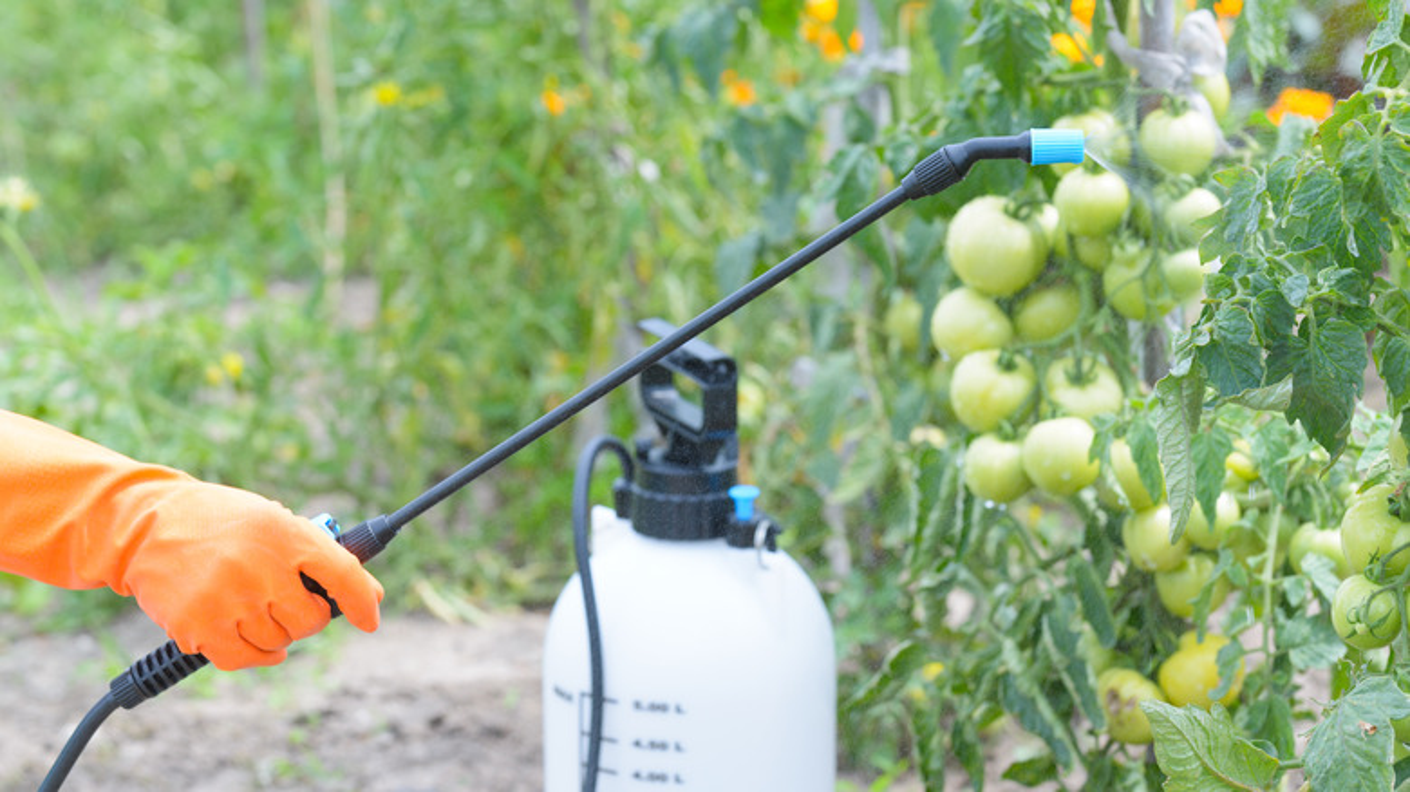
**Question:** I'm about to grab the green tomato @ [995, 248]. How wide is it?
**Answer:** Approx. 0.07 m

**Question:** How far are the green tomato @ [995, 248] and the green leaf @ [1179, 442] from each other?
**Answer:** Approx. 0.26 m

